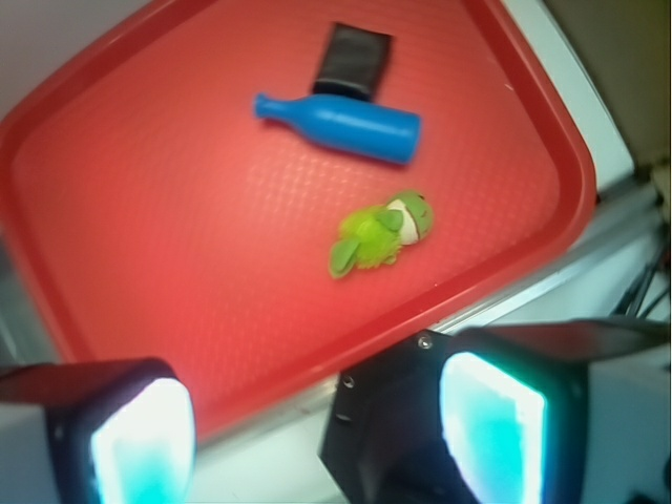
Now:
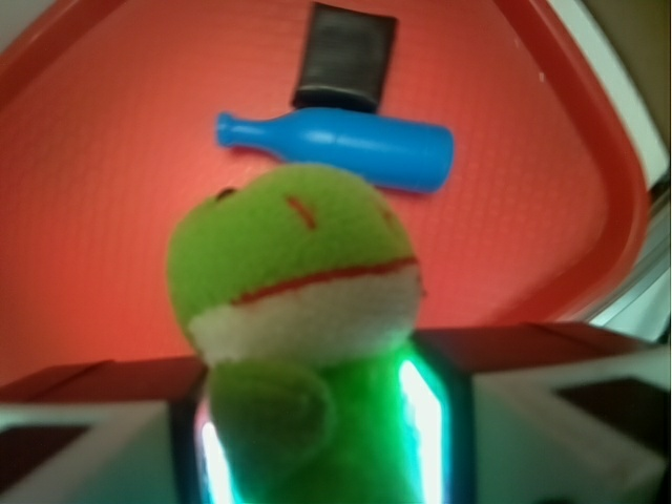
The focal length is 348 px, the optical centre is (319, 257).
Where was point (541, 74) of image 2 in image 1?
[509, 85]
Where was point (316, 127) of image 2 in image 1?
[323, 108]
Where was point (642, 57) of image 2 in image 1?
[601, 72]
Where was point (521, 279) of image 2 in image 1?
[478, 244]
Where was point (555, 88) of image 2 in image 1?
[519, 95]
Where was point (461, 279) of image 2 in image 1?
[428, 238]
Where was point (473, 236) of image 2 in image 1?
[440, 205]
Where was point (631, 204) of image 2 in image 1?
[578, 190]
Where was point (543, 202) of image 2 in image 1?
[502, 184]
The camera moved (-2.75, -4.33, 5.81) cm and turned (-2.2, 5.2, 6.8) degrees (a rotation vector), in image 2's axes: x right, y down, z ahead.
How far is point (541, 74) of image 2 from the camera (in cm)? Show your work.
Same point in image 1: (509, 85)
Lens distortion: too large to triangulate
Depth by eye ≈ 18.1 cm
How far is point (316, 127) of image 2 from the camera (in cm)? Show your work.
Same point in image 1: (323, 108)
Lens distortion: small
With the camera's turn undone = (323, 108) rotated by (2.2, -5.2, -6.8) degrees = (272, 94)
Shift in x = 272 − 316 = -44 px
Pixels from centre = 272 − 319 = -47 px
Depth = (focal length × move right − pixels from centre × move ahead) / shift = (348 × (-2.75) − (-47) × 5.81) / (-44) = (-957 − (-273.07)) / (-44) = -683.93 / (-44) = 15.5 cm
